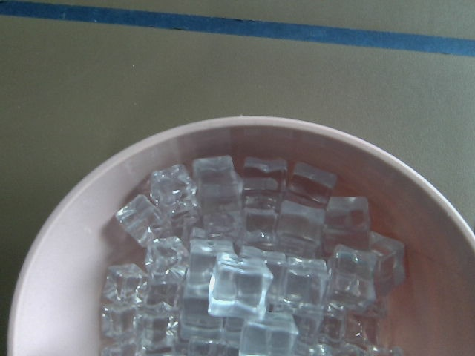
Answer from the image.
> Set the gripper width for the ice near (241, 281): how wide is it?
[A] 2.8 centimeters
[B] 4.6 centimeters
A
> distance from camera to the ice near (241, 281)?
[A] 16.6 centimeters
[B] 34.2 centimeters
A
